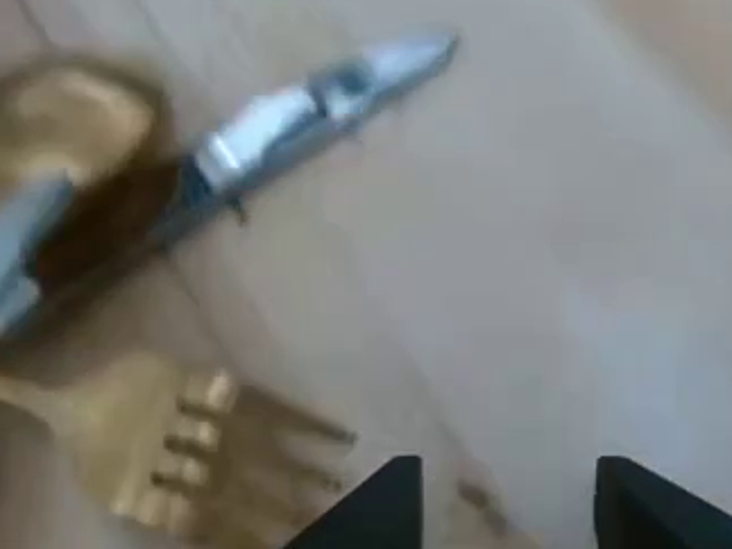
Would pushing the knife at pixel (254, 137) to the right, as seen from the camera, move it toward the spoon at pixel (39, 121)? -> no
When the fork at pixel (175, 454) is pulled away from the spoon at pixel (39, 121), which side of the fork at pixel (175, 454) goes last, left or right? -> left
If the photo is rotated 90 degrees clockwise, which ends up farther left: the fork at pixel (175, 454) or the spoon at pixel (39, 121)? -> the fork
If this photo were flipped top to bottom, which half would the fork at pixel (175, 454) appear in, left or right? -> left
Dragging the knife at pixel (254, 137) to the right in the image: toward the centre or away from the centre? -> toward the centre
